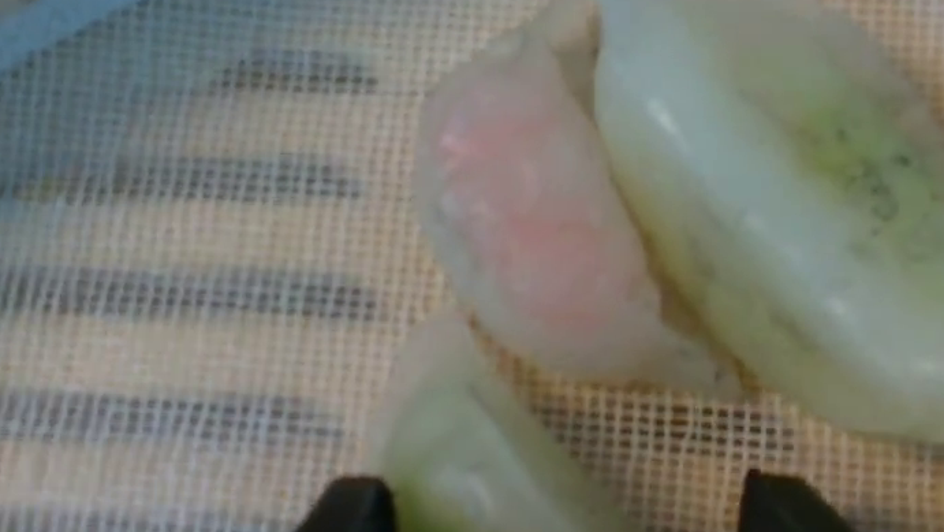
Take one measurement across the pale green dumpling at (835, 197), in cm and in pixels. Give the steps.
Real size: about 2.9 cm
Opposite edges: (701, 316), (931, 114)
Apparent size = sqrt((931 - 701)^2 + (316 - 114)^2) = 306 px
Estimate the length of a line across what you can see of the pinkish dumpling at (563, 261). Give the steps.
Real size: about 3.5 cm
Opposite edges: (482, 49), (610, 382)
Apparent size = sqrt((610 - 482)^2 + (382 - 49)^2) = 357 px
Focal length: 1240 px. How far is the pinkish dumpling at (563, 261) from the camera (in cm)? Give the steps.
Distance = focal length * real size / apparent size = 1240 * 3.5 / 357 = 12.2 cm
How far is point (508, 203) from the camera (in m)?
0.12
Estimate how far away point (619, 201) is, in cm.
11.6
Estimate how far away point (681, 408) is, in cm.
12.1
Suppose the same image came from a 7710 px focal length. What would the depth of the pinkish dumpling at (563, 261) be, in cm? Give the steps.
Distance = focal length * real size / apparent size = 7710 * 3.5 / 357 = 75.6 cm
